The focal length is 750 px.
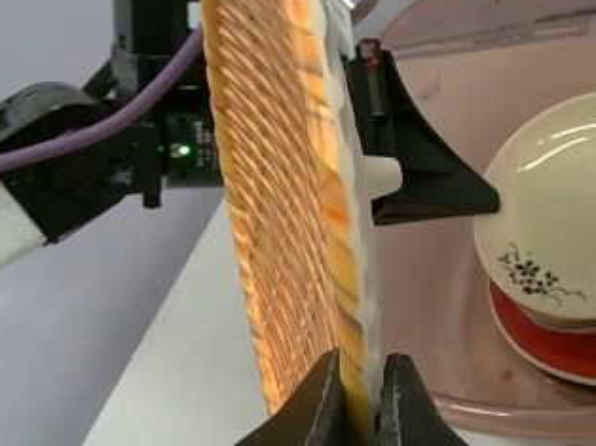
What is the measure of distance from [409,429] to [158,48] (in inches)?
13.24

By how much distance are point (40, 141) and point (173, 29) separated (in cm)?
8.9

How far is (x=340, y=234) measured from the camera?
0.122 metres

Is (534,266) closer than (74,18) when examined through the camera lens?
Yes

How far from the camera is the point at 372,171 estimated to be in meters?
0.407

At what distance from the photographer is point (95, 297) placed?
0.891 m

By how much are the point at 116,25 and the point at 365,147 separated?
14.5 cm

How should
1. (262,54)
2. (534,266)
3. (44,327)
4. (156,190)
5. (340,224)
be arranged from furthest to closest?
(44,327) → (534,266) → (156,190) → (262,54) → (340,224)

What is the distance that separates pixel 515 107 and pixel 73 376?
0.573 m

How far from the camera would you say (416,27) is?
563 mm

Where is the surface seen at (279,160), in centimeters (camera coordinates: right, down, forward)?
(-0.4, -1.6, 20.5)

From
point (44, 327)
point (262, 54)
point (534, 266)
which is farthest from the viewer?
point (44, 327)

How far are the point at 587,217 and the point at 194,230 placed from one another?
609 mm

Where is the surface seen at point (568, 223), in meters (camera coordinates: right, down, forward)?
(0.165, 0.000, 0.438)

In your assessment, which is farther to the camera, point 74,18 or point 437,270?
point 74,18

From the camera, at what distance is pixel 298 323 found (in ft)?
0.678

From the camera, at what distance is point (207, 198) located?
97.2 centimetres

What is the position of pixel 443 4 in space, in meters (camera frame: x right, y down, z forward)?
(0.108, -0.160, 0.552)

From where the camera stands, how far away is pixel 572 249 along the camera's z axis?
428mm

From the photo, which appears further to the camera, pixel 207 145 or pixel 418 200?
pixel 418 200

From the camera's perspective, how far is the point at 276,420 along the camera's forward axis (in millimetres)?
105

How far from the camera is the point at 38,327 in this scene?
2.802ft

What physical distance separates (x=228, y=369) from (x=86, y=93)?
38.4cm
